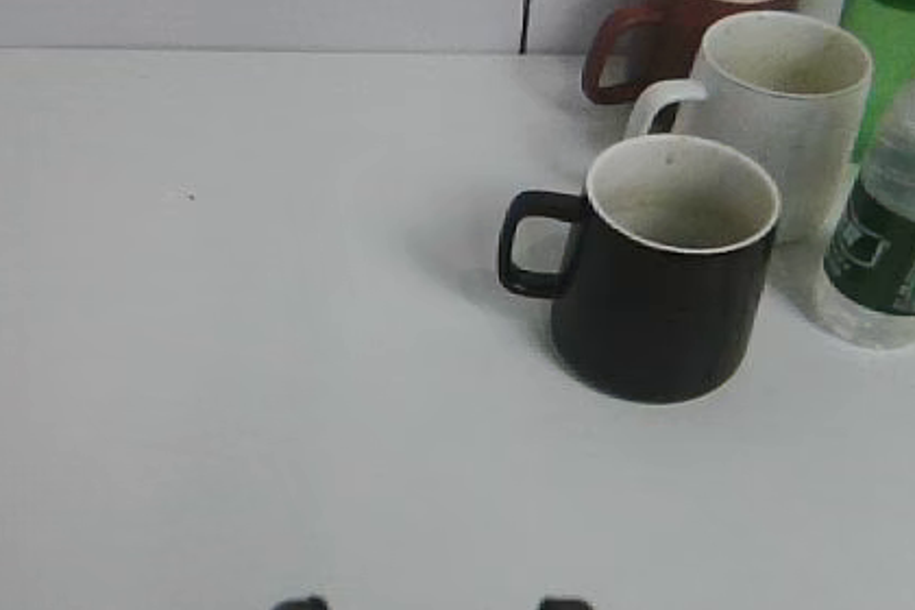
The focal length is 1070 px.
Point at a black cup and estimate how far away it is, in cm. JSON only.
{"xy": [654, 290], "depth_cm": 44.0}
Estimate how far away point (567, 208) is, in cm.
46.2
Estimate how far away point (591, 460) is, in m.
0.457
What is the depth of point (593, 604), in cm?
40.7
